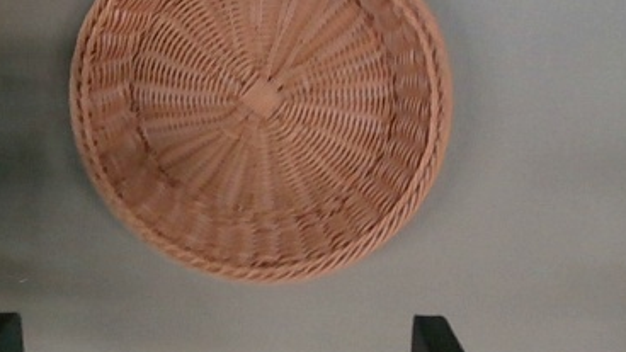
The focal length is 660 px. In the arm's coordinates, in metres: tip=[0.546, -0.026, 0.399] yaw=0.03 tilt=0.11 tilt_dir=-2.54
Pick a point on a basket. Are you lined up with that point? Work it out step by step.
Basket: at (261, 84)
Where the gripper would land: (295, 74)
Offset right in the picture ≈ -0.028 m
Offset up in the picture ≈ -0.007 m
Picture right, in the arm's axes = (cos(yaw), sin(yaw)) = (cos(0.03), sin(0.03)) = (1.000, 0.030)
Picture up, in the arm's axes = (-sin(yaw), cos(yaw)) = (-0.030, 1.000)
Move = offset right · picture right + offset up · picture up = -0.028 · (1.000, 0.030) + (-0.007) · (-0.030, 1.000) = (-0.028, -0.008) m
Goal = tip + move = (0.546, -0.026) + (-0.028, -0.008) = (0.518, -0.034) m
Length of the move = √((-0.028)² + (-0.008)²) = 0.029 m
Lined up (within 0.02 m)? 0.029 ≥ 0.02, so no
